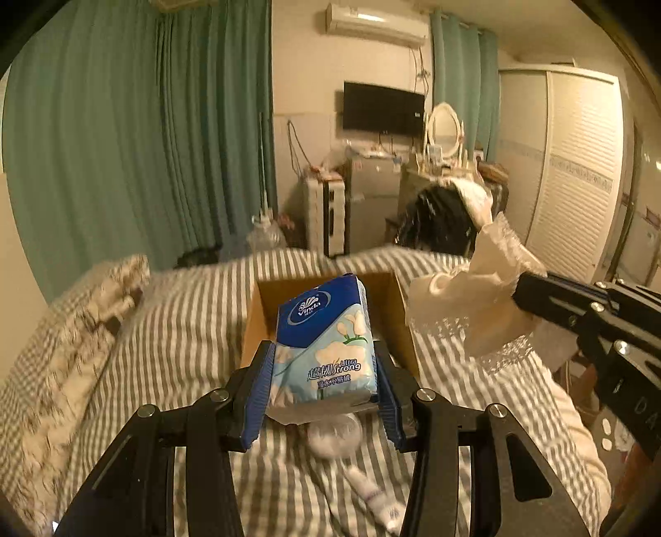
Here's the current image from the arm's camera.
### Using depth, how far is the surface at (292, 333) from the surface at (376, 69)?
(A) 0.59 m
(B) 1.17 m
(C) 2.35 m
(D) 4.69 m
C

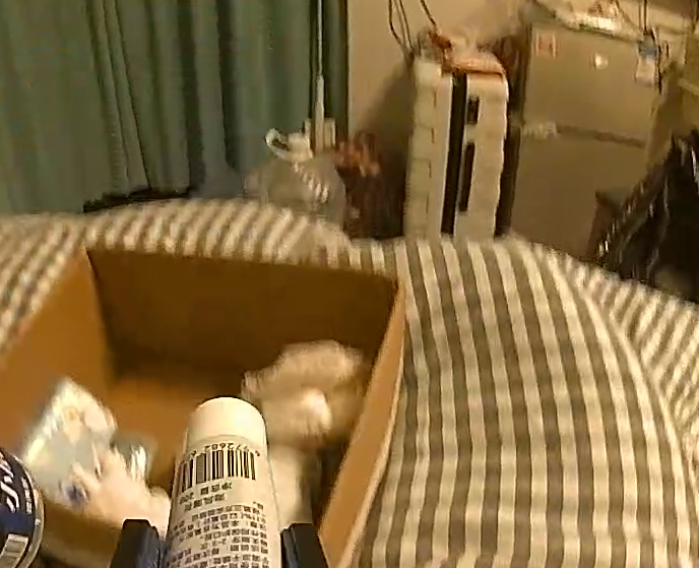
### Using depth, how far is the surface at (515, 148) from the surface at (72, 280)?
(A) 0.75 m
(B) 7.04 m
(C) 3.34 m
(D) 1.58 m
D

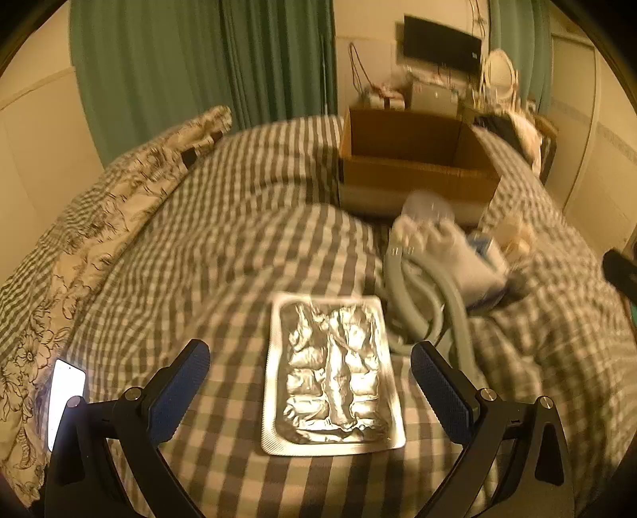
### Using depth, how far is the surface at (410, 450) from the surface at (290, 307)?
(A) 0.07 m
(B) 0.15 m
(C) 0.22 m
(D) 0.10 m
D

